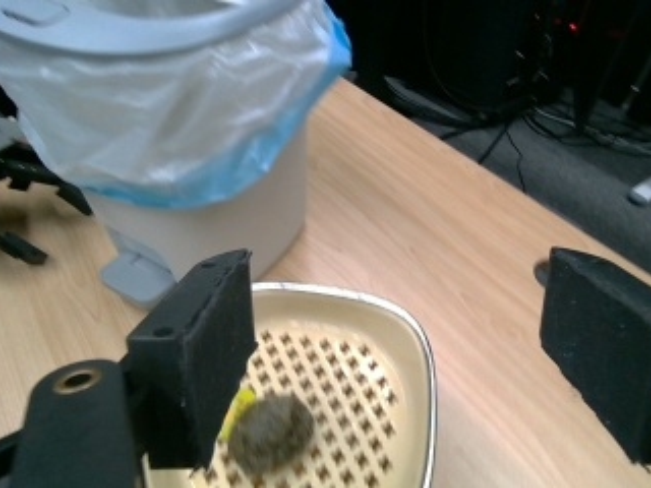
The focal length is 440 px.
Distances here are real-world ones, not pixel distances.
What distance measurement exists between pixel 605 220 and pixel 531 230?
120.1 centimetres

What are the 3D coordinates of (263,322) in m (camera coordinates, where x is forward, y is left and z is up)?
(0.286, 0.039, -0.050)

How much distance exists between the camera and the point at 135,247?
415 millimetres

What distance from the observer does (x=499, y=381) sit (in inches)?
14.54

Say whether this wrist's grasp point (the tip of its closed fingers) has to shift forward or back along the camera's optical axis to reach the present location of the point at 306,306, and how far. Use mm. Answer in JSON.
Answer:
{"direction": "forward", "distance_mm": 170}

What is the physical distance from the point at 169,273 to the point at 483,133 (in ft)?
5.524

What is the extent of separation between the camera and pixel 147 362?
0.211 feet

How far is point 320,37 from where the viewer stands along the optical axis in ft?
0.983

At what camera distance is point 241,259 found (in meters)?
0.089

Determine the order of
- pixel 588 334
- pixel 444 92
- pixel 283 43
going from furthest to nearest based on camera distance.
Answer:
1. pixel 444 92
2. pixel 283 43
3. pixel 588 334

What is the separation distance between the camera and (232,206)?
35.2 centimetres

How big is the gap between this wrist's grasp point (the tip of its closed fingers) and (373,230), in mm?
385

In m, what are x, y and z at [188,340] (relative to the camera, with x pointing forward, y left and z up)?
(0.065, 0.020, -0.014)

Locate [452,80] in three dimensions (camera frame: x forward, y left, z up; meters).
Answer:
(1.804, -0.532, 0.683)

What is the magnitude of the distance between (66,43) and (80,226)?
0.963 feet

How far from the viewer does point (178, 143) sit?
27.8cm

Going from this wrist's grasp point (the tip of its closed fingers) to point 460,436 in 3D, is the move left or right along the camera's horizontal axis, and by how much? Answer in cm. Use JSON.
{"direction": "right", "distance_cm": 8.9}

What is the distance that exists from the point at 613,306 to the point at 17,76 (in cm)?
32.7

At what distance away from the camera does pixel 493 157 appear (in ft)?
5.550

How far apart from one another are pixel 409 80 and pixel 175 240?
1820mm

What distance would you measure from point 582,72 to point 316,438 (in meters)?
1.982

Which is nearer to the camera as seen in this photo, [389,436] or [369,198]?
[389,436]

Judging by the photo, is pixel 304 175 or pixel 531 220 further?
pixel 531 220

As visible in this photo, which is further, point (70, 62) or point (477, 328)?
point (477, 328)

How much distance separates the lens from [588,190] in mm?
1562

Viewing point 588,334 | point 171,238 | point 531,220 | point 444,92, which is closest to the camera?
point 588,334

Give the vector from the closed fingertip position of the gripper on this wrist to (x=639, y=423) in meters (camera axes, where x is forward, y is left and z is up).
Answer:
(-0.046, -0.031, -0.022)
